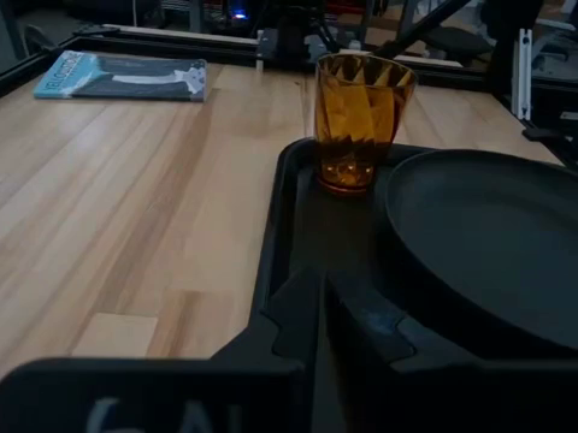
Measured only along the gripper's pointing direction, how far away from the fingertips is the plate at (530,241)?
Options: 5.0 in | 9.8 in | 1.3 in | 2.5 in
9.8 in
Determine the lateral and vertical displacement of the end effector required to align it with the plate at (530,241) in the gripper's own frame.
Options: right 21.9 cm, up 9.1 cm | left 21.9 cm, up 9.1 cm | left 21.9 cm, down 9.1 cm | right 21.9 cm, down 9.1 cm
right 21.9 cm, down 9.1 cm
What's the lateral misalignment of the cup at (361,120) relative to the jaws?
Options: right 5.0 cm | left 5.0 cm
right 5.0 cm
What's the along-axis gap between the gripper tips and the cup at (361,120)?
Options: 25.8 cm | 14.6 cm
25.8 cm
